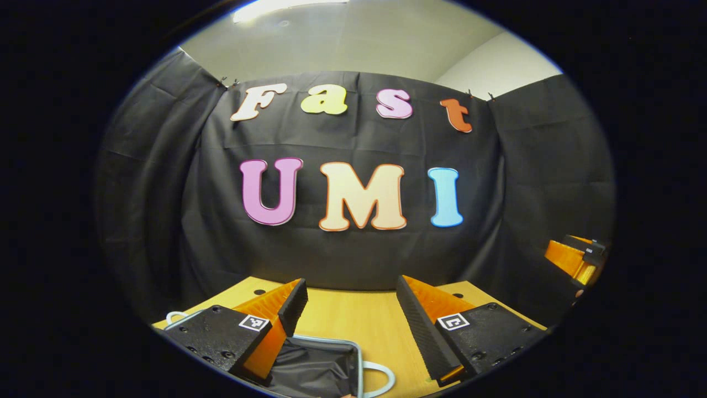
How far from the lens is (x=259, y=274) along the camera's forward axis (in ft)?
2.302

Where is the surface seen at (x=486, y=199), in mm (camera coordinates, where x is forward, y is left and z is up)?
(661, -632, 13)

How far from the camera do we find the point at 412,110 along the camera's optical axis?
70.8 cm

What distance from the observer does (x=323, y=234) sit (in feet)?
2.221

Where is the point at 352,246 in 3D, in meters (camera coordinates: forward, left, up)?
(0.678, 0.002, -0.199)

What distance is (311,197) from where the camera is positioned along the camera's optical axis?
0.677 m

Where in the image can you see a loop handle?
[381, 373]

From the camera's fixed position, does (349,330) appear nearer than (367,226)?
Yes

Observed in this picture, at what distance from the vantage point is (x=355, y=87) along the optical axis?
72.0 centimetres

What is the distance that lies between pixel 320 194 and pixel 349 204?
0.125 meters

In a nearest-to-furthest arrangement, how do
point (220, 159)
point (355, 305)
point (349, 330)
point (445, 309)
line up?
1. point (445, 309)
2. point (349, 330)
3. point (355, 305)
4. point (220, 159)

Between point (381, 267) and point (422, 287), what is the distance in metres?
0.618

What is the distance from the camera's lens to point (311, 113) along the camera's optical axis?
0.700 metres

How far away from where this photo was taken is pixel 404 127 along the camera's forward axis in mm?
704

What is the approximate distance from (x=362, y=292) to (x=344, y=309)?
0.157 meters

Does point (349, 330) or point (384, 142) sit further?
point (384, 142)

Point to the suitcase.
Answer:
(317,362)

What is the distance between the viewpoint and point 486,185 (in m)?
0.655

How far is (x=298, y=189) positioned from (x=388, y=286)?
0.606 m
